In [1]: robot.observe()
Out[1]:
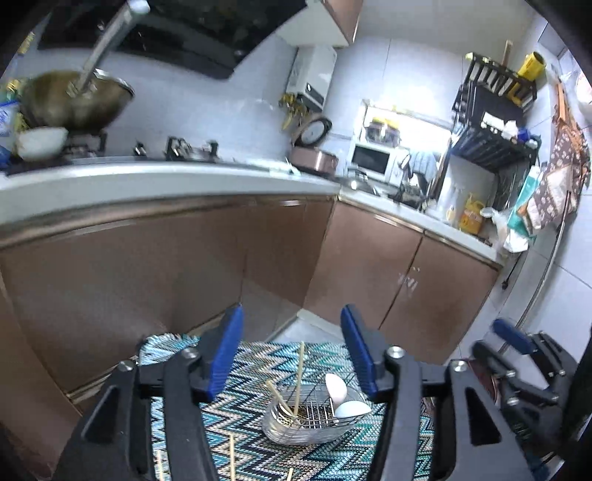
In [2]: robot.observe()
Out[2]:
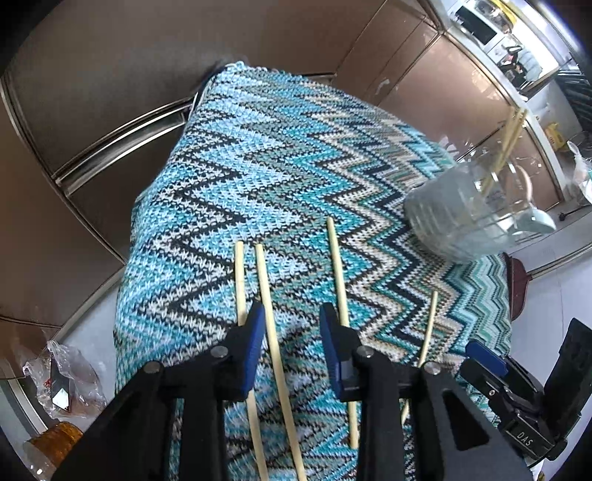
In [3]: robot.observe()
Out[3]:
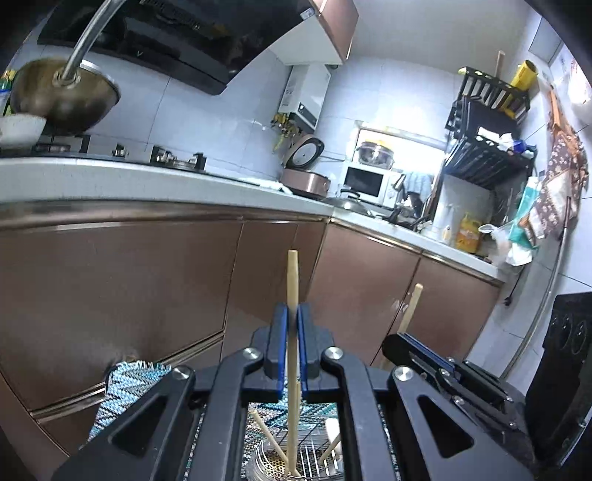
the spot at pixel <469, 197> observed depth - 114 centimetres
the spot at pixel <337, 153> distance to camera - 154 centimetres
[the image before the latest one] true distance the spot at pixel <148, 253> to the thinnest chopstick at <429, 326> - 25 centimetres
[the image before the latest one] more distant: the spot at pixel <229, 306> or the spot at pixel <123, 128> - The spot at pixel <123, 128>
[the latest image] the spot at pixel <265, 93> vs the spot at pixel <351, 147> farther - The spot at pixel <351, 147>
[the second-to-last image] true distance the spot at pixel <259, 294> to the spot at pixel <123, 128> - 25 centimetres
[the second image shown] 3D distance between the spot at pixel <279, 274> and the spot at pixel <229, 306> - 4 centimetres
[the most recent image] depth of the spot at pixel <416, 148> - 135 centimetres
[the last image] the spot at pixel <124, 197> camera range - 24 centimetres
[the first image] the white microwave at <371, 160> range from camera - 141 centimetres
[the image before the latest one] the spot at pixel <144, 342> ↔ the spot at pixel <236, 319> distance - 6 centimetres
